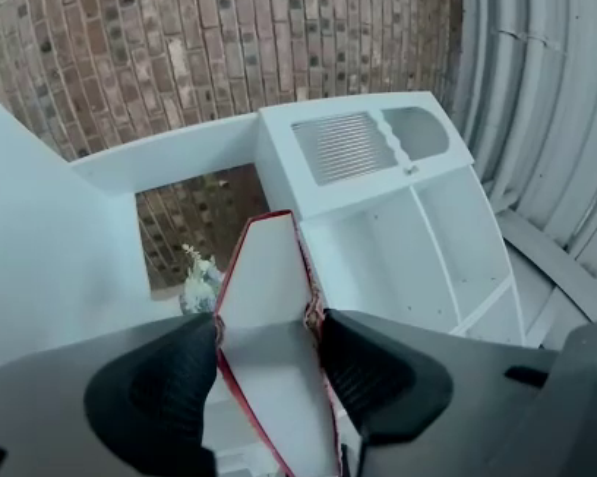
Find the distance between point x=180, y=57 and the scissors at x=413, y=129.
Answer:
no scissors in view
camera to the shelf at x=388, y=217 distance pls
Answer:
0.704 m
